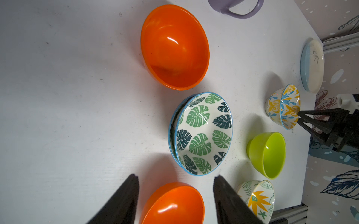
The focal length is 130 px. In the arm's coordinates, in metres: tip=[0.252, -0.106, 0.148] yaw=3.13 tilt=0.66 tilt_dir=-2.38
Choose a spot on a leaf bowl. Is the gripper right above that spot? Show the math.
Leaf bowl: pixel (204, 133)
Spot straight below the gripper: (138, 139)
Error right in the picture ~ 0.118 m
Error up in the picture ~ 0.002 m
Picture right, in the arm's axes = (cos(yaw), sin(yaw)) = (cos(3.13), sin(3.13)) = (-1.000, 0.012)
Picture up, in the arm's axes = (-sin(yaw), cos(yaw)) = (-0.012, -1.000)
Move = error right * picture right + error up * picture up = 0.118 * (-1.000, 0.012) + 0.002 * (-0.012, -1.000) = (-0.118, -0.001) m
Target = tip + move = (0.252, -0.106) + (-0.118, -0.001) = (0.134, -0.107) m
Distance to move = sqrt((-0.118)**2 + (-0.001)**2) = 0.118 m
Lined up (within 0.02 m)? 0.118 >= 0.02, so no
